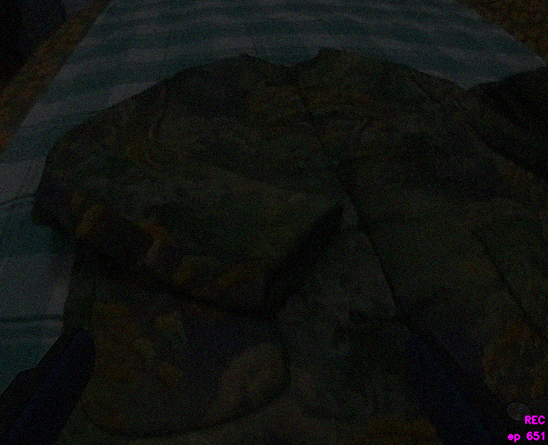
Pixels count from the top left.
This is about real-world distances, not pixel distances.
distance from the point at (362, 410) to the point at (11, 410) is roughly 18.4 cm
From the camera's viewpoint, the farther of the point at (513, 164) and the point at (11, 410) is the point at (513, 164).
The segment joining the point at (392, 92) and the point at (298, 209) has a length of 31.4 cm.
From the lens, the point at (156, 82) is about 58.7 cm away.
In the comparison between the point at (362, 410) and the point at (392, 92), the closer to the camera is the point at (362, 410).
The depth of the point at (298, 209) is 31.3 cm.
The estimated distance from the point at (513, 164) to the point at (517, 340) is 27.8 cm.
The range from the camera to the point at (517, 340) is 23.0 cm.
